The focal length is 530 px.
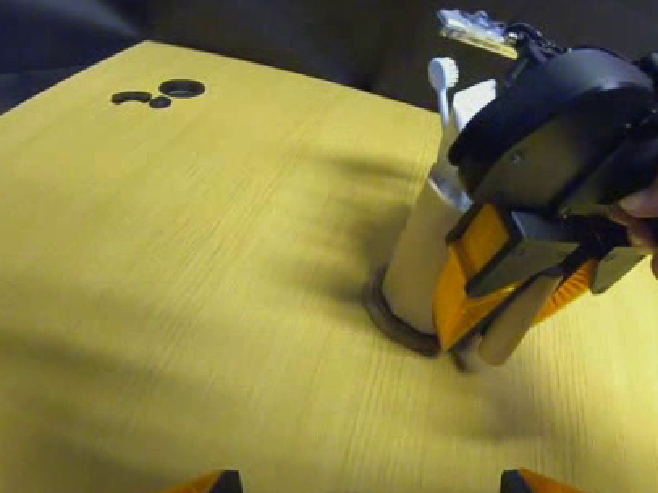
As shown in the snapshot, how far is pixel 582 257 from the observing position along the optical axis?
0.230 m

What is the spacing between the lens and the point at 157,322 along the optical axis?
0.956 feet

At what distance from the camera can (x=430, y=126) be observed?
0.581 m

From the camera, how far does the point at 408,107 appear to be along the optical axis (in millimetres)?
612

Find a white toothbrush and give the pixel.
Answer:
(445, 84)

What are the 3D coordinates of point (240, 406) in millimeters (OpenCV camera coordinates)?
(-48, 95, 259)

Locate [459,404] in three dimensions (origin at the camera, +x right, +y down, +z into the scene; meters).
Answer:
(0.077, 0.108, 0.289)

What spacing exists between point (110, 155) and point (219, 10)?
0.880 ft

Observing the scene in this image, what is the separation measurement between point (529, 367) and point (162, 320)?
241mm

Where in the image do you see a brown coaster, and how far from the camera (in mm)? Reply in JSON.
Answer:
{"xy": [387, 316], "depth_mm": 324}

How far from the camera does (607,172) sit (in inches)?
6.70

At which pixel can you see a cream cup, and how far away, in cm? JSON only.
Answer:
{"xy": [416, 256], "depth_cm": 29.3}

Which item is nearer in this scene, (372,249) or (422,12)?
(372,249)

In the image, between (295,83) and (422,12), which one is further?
(295,83)

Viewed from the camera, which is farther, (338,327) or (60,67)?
(60,67)

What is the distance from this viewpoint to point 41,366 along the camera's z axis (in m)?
0.247

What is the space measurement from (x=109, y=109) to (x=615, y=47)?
54.7 cm

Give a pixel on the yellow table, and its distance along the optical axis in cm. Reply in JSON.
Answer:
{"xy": [71, 338], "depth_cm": 26.7}

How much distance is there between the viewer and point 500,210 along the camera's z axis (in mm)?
195

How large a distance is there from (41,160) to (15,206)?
67 millimetres

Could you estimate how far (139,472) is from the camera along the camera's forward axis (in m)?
0.216
